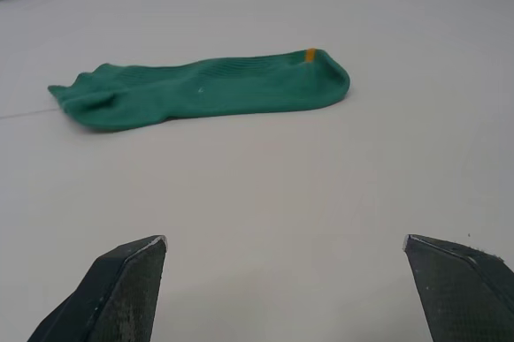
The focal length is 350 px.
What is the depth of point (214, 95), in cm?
27.0
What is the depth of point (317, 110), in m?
0.27
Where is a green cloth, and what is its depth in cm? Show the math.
Position in the image: (111, 97)
Edges: (57, 101), (349, 79)
Size in pixels = sqrt((349 - 57)^2 + (101 - 79)^2) = 293 px
Real size ≈ 22.3 cm
Distance from the camera = focal length * real size / size in pixels = 350 * 22.3 / 293 = 26.6 cm
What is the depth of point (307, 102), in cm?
26.0
